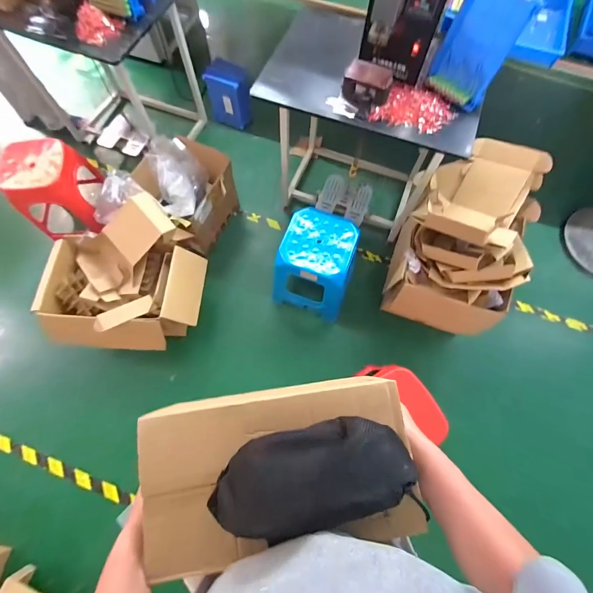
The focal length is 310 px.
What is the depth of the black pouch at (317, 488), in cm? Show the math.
Edge pixels: (206, 503), (416, 469)
True span ≈ 29.8 cm
Span in pixels = √((416 − 206)² + (503 − 469)²) = 213 px
Distance from the camera = focal length × true span / span in pixels = 310 × 29.8 / 213 = 43.4 cm
